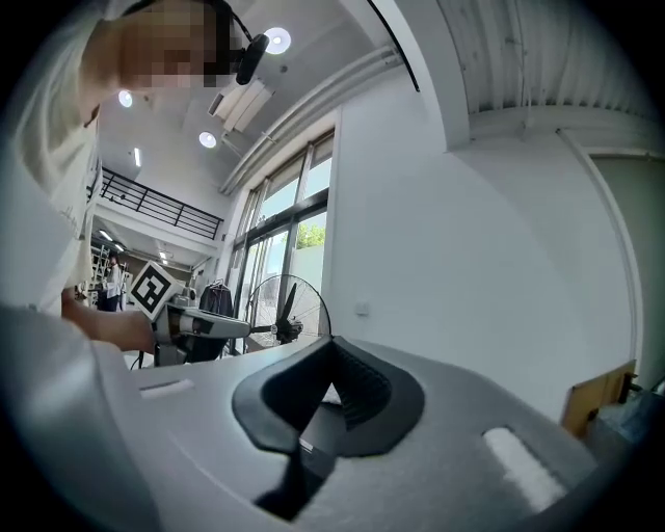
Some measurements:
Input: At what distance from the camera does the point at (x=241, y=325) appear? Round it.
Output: approx. 8 in
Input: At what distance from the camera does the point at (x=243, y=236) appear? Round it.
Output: approx. 124 in
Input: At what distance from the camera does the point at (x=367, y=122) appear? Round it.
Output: approx. 59 in
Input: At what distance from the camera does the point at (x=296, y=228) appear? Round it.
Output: approx. 87 in
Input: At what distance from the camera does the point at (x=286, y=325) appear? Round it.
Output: approx. 38 in
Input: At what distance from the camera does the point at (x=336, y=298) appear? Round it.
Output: approx. 45 in
